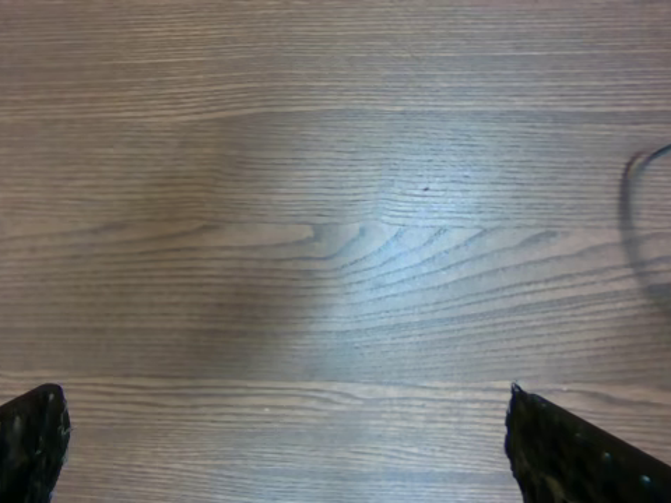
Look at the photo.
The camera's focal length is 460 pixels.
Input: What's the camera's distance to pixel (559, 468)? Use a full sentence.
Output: From the viewpoint of this photo, pixel (559, 468) is 83 mm away.
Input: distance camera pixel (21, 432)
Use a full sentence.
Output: The distance between the camera and pixel (21, 432) comes out to 74 mm.
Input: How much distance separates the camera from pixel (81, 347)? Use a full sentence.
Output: The distance from the camera to pixel (81, 347) is 342 mm.
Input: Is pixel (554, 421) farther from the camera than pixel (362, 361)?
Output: No.
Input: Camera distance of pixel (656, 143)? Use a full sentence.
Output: Looking through the camera, pixel (656, 143) is about 368 mm away.
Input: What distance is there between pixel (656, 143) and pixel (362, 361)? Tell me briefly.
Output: Straight-line distance, pixel (656, 143) to pixel (362, 361): 280 mm.
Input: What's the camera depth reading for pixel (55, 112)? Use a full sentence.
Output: The camera sees pixel (55, 112) at a depth of 335 mm.
